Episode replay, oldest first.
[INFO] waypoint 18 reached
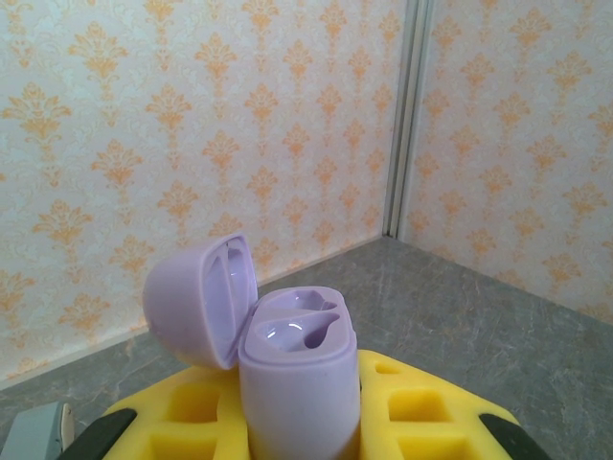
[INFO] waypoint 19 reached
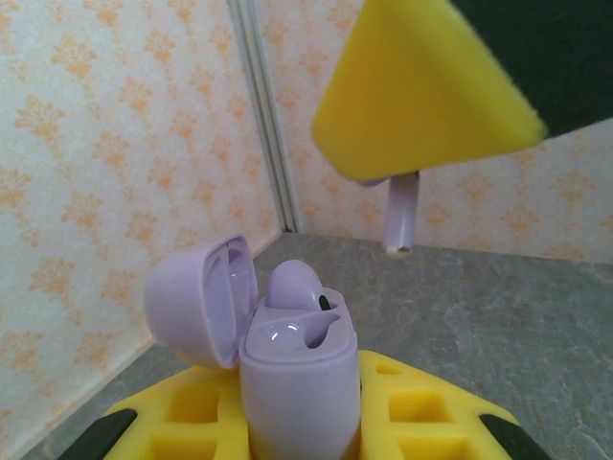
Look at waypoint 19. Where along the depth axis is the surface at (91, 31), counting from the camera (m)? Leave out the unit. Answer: 0.506
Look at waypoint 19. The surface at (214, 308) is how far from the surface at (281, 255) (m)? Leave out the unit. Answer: 0.702
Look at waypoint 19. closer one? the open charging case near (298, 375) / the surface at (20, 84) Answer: open charging case near (298, 375)
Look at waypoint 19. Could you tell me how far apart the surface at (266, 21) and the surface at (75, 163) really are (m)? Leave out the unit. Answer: 0.445
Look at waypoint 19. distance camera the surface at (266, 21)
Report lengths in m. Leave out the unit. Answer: 0.716
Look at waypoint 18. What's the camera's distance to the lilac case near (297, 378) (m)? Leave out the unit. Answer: 0.055
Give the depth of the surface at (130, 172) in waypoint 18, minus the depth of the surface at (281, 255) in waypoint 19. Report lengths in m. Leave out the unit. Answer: -0.292
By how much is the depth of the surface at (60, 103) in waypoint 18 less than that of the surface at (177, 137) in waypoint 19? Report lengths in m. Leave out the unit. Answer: 0.233
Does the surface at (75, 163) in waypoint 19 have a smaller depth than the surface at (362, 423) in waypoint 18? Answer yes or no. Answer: no
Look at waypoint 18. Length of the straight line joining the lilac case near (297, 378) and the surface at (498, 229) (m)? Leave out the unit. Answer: 0.746
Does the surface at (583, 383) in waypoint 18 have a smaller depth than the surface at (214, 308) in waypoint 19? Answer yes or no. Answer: no
